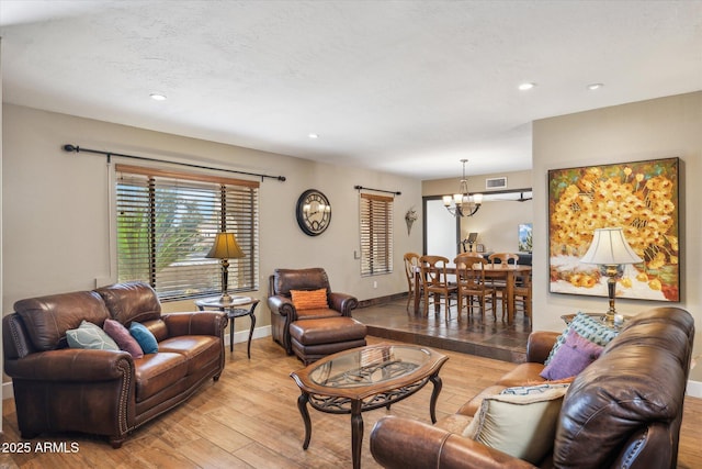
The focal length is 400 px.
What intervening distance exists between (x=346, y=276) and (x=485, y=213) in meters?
5.89

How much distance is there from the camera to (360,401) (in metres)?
2.18

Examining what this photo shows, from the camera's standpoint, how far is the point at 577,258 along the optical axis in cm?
383

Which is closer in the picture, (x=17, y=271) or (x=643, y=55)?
(x=643, y=55)

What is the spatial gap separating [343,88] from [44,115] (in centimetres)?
272

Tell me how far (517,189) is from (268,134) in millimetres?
4825

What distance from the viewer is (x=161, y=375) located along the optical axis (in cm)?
283

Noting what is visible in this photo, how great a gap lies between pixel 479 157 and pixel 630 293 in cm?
304

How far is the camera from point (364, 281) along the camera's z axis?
707 centimetres

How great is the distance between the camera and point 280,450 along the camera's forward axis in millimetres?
2510

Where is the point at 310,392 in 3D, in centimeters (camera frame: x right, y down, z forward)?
(-23, 91, 229)

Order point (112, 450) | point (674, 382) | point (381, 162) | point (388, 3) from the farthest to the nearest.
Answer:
point (381, 162) > point (112, 450) > point (388, 3) > point (674, 382)

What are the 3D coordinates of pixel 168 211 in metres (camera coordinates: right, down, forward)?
(-2.03, -0.26, 4.44)

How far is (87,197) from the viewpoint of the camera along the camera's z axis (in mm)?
3814

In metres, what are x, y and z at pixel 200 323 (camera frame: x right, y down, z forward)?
(-1.40, 0.83, 3.71)

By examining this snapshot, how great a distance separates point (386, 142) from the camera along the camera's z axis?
5035 millimetres

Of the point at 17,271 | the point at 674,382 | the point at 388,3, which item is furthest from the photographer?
the point at 17,271

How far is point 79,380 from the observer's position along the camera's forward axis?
8.42 feet

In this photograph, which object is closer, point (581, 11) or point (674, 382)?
point (674, 382)

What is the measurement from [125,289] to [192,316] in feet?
2.04

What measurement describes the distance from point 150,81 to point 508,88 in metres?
2.78

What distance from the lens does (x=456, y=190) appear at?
314 inches

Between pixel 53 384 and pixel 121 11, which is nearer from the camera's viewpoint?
pixel 121 11
